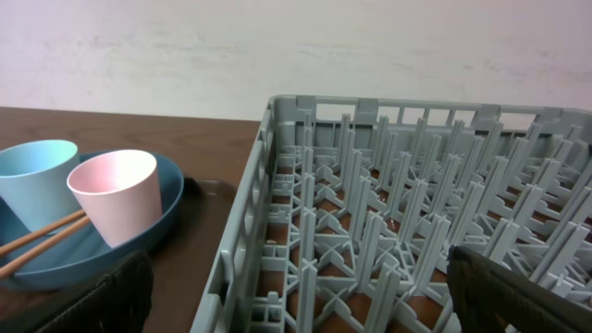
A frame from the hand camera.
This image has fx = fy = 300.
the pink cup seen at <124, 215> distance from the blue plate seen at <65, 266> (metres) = 0.057
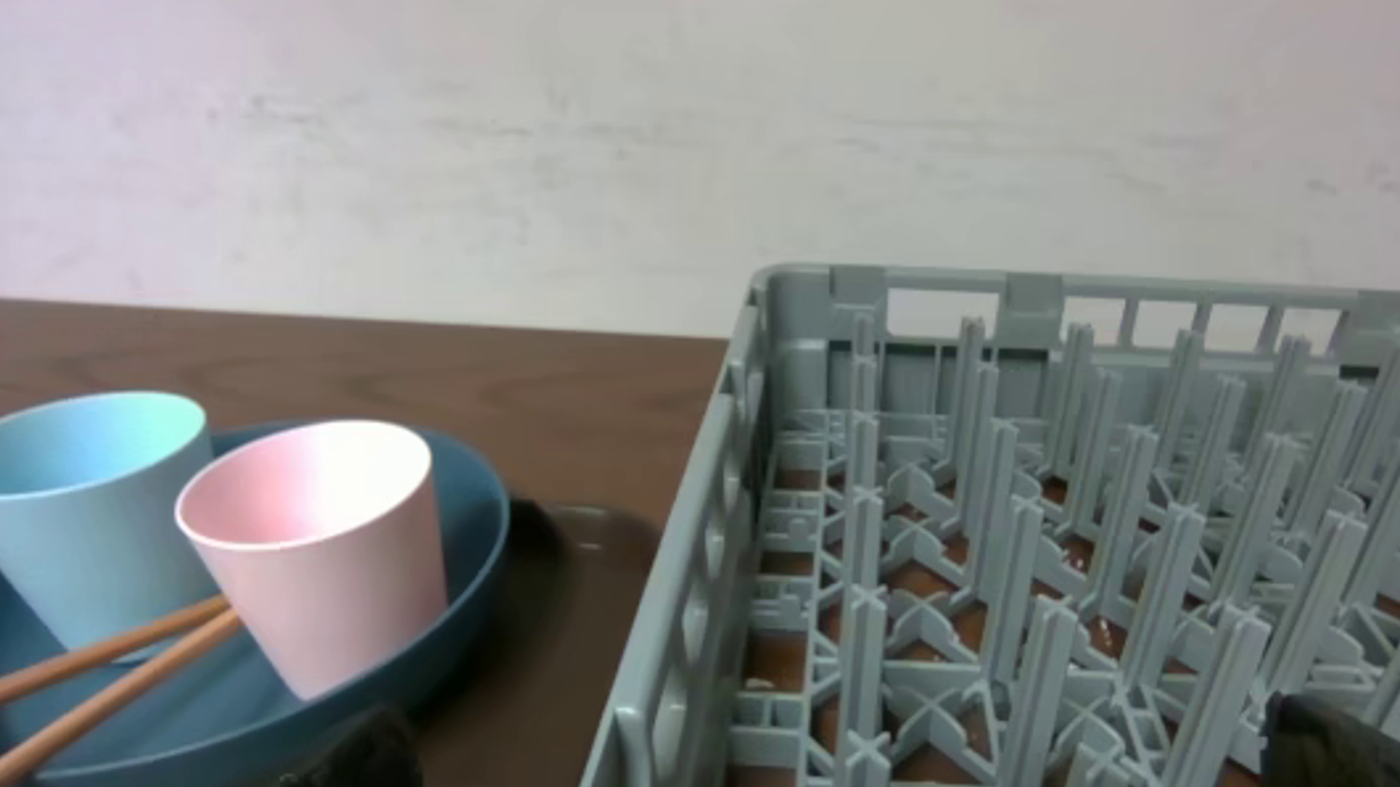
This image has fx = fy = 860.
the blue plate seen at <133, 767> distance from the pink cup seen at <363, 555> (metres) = 0.078
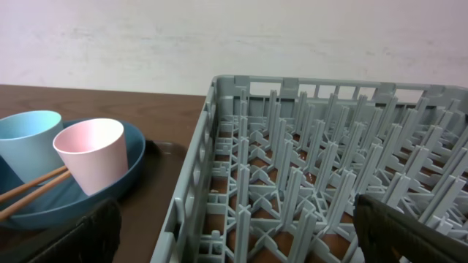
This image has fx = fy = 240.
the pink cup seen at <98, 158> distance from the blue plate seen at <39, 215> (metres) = 0.074
